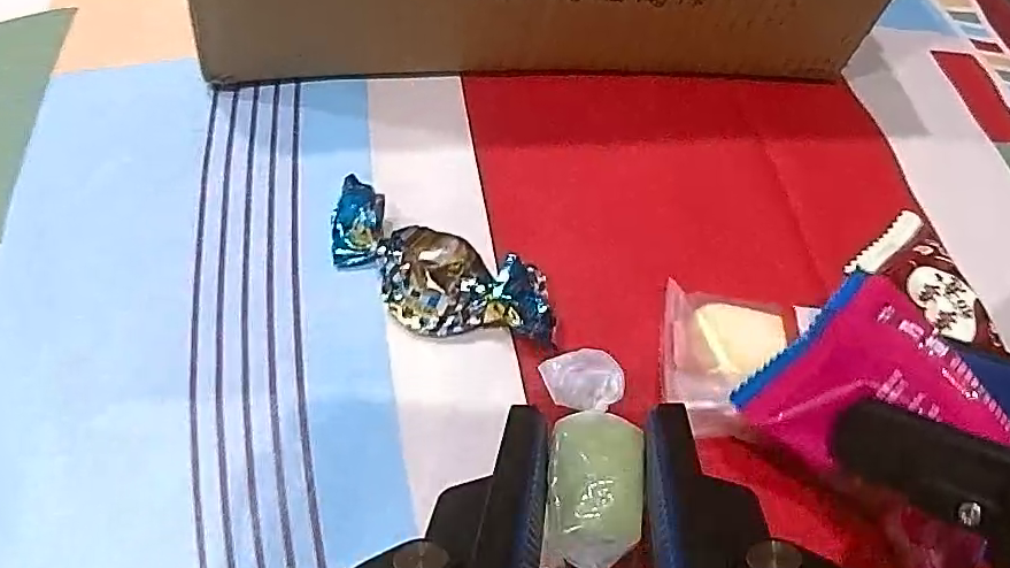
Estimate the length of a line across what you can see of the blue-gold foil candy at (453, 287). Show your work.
Physical span ≈ 6.1 cm
Opposite edges: (331, 228), (551, 335)
Span in the image = sqrt((551 - 331)^2 + (335 - 228)^2) = 245 px
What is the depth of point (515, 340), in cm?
17.1
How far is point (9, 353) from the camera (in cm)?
13.0
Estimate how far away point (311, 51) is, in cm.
19.0
